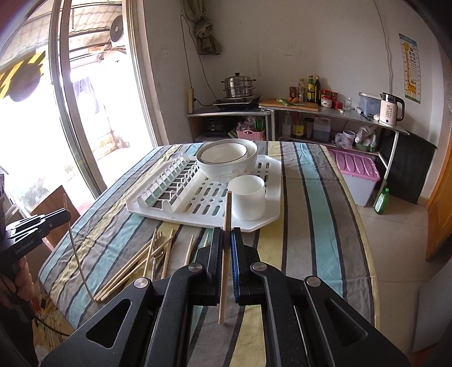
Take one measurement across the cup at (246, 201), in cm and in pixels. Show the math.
Actual size ~ 8.8 cm
Endpoints: (245, 175), (247, 220)
Size in the image = sqrt((247 - 245)**2 + (220 - 175)**2) = 45 px
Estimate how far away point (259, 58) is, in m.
1.268
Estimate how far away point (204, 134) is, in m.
1.612
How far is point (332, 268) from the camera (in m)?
0.222
